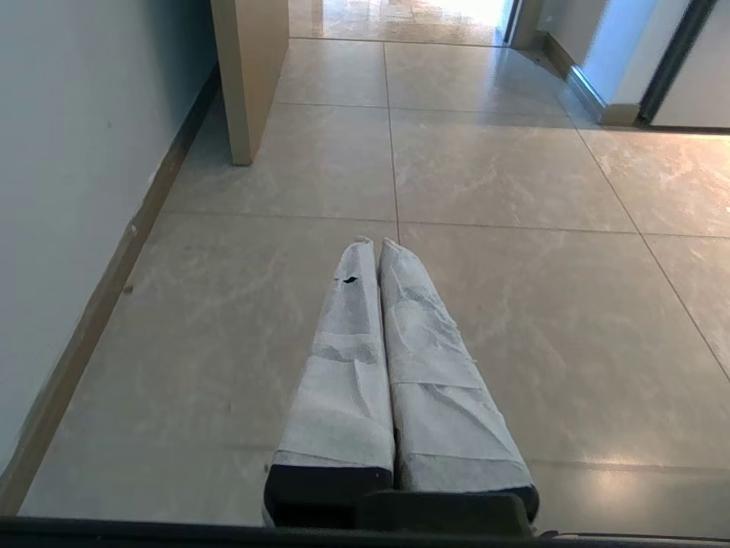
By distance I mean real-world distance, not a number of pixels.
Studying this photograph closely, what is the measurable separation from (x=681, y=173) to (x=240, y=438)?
143.6cm

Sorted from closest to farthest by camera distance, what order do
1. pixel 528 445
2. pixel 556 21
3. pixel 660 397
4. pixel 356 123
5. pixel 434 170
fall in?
1. pixel 528 445
2. pixel 660 397
3. pixel 434 170
4. pixel 356 123
5. pixel 556 21

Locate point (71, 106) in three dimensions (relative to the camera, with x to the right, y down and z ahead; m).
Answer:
(-0.501, -0.287, 0.805)

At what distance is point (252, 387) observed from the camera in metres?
0.872

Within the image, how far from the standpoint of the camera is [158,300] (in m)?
0.995

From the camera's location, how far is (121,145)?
100.6 centimetres

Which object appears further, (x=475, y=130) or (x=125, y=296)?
(x=475, y=130)

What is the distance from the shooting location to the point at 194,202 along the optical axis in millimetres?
1238

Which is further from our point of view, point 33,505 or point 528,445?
point 528,445

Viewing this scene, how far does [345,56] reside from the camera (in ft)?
6.472

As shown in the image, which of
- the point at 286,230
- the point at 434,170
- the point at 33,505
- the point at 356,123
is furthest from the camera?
the point at 356,123

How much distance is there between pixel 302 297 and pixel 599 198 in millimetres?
876

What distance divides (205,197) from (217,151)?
224mm

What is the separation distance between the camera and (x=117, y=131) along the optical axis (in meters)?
0.979

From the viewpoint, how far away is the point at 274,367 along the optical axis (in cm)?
90.6

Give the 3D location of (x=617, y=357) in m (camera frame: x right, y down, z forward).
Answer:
(0.486, 0.162, 0.990)

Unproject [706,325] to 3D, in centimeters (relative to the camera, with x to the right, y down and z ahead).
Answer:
(70.7, 10.7, 107.2)

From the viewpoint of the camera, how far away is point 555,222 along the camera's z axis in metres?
1.289

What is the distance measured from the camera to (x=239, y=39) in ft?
3.724

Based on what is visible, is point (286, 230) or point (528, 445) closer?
point (528, 445)

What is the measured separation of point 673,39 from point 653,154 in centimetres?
33.0

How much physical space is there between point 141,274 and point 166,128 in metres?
0.449

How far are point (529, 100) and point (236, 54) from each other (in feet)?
3.554
